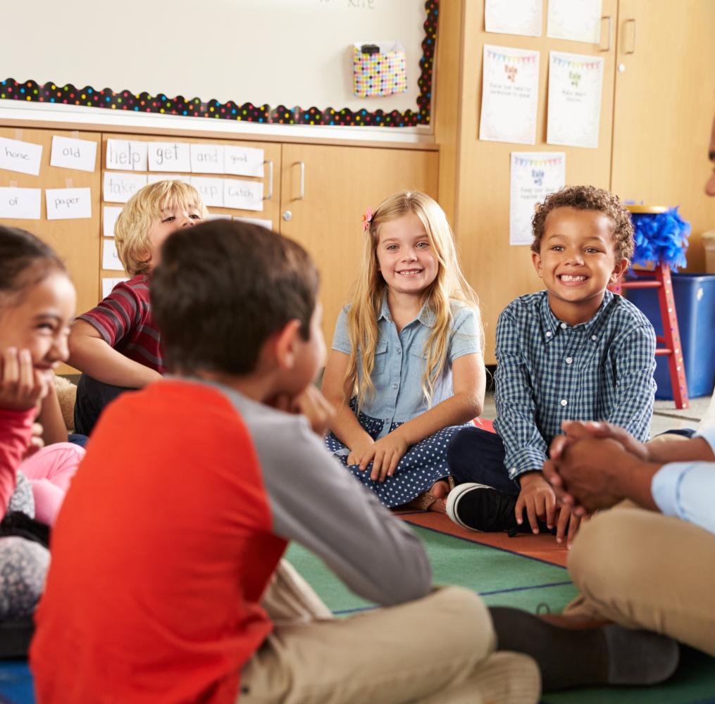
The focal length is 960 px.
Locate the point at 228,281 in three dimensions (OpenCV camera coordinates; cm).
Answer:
(-12, -6, 88)

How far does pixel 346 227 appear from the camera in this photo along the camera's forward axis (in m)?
3.51

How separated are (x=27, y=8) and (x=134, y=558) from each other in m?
2.69

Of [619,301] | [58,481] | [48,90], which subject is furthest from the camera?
[48,90]

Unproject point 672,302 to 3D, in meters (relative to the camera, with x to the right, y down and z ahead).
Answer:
(1.17, -0.18, 3.54)

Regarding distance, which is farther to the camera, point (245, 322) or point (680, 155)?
point (680, 155)

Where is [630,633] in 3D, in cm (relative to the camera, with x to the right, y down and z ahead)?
(32, 33, 112)

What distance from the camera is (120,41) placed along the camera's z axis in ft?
10.3

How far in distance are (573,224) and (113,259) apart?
175cm

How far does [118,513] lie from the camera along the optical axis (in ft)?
2.66

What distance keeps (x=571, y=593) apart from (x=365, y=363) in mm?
860

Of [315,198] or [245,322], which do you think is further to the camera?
[315,198]

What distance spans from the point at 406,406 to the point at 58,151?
5.23ft

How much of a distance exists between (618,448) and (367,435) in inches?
37.3

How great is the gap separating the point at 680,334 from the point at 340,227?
4.50 feet

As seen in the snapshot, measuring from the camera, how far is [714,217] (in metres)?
4.18

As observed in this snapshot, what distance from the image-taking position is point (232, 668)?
839 millimetres

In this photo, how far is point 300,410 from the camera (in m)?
0.96

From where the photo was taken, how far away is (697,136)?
4055 mm

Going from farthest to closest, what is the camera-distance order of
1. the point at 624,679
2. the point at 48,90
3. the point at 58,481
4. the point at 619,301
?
1. the point at 48,90
2. the point at 619,301
3. the point at 58,481
4. the point at 624,679

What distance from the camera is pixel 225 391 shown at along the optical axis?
2.82ft

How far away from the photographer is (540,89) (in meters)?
3.62

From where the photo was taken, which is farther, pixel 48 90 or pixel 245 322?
pixel 48 90
